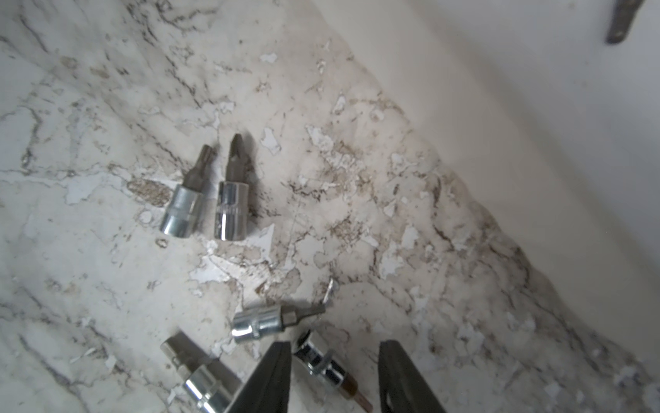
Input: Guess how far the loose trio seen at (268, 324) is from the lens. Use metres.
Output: About 0.095 m.
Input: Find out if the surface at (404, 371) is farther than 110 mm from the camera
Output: No.
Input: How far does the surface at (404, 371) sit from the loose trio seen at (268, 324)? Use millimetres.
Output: About 48 mm.
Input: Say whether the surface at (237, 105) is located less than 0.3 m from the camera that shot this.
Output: Yes.
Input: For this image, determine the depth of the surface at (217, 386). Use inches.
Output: About 3.9 in.
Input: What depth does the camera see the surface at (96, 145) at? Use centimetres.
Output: About 10.3 cm.
